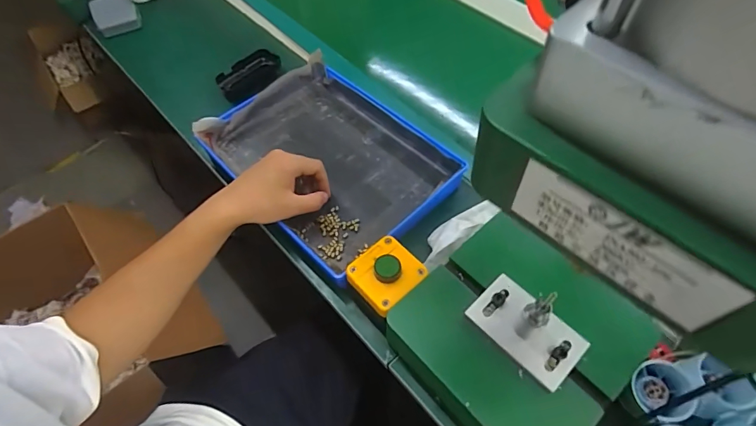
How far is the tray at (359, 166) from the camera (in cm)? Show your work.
Endpoints: (265, 86), (406, 232)
Actual size ≈ 28.2 cm
Size in the image = sqrt((406 - 265)^2 + (232 - 86)^2) = 203 px
Focal length ≈ 410 px
Distance from the camera = focal length * actual size / size in the image = 410 * 28.2 / 203 = 57.0 cm
